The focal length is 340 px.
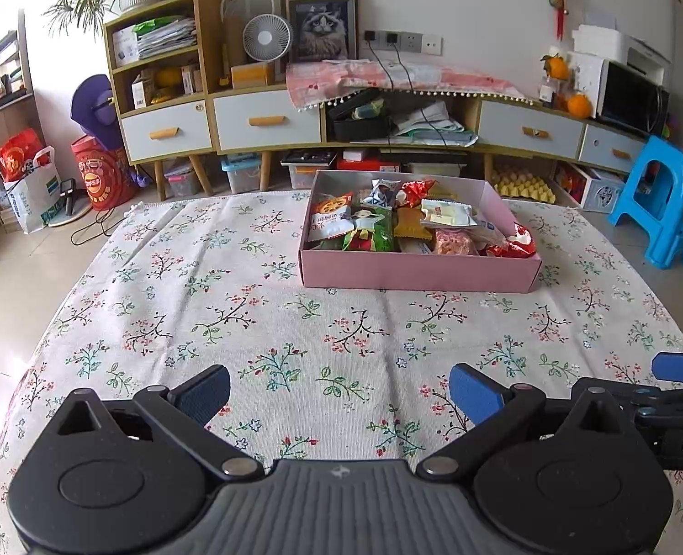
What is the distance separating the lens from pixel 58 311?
31.2 cm

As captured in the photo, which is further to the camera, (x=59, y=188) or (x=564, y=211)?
(x=59, y=188)

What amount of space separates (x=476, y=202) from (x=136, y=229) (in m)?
0.506

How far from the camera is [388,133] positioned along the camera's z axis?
1.076 m

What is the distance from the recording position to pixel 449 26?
1.025 metres

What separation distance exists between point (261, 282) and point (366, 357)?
0.463 ft

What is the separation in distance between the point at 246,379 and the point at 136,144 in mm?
1205

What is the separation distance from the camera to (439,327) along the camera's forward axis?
30.0cm

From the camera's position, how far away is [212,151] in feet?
3.604

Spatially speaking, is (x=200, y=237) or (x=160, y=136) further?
(x=160, y=136)

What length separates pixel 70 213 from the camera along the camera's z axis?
1202mm

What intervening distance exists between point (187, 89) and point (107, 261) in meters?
1.001

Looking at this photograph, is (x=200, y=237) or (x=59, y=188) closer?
(x=200, y=237)

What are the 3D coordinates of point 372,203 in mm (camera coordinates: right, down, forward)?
(38, -92, 416)

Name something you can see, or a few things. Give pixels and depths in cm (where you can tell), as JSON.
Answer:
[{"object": "pink box", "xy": [415, 272], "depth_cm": 32.3}, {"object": "floral cloth", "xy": [250, 324], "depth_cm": 30.3}, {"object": "blue stool", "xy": [662, 201]}]

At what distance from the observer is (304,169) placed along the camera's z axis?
3.862ft

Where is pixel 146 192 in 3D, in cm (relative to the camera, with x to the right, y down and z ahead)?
(-84.4, -37.6, 127.7)

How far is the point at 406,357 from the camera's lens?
27.4 centimetres
